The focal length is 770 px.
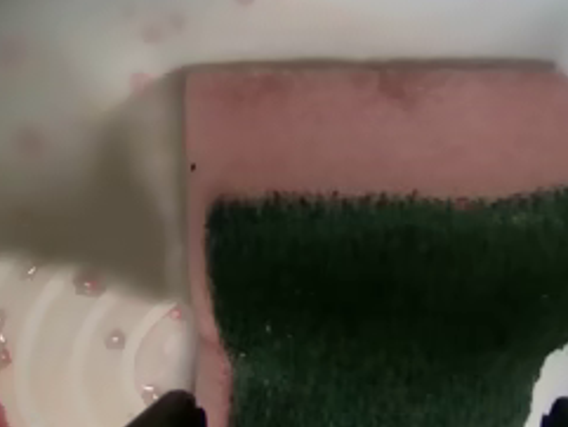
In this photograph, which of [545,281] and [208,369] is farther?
[208,369]

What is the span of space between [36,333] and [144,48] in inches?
1.75

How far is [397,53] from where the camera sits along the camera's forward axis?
98mm

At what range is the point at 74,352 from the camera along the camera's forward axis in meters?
0.114

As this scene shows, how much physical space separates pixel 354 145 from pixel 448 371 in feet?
0.090

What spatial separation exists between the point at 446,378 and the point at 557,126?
33mm

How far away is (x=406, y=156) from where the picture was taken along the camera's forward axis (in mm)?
81

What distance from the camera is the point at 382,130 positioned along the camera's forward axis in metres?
0.085

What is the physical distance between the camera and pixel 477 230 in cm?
7.5

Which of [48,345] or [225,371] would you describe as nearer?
[225,371]

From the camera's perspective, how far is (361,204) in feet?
0.244

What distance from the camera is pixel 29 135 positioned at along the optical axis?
9.5 centimetres

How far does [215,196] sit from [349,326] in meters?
0.019

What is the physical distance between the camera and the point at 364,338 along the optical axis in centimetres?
8.0

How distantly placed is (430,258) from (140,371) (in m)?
0.059

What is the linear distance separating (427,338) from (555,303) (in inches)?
0.58

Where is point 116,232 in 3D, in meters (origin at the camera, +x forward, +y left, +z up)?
(0.105, 0.022, -0.002)

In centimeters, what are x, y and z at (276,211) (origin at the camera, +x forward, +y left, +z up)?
(7.3, 0.0, 0.0)

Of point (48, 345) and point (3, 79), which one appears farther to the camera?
point (48, 345)

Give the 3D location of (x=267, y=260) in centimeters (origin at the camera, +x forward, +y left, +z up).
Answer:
(7.4, 0.1, -0.4)

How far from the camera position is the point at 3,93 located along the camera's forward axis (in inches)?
3.59
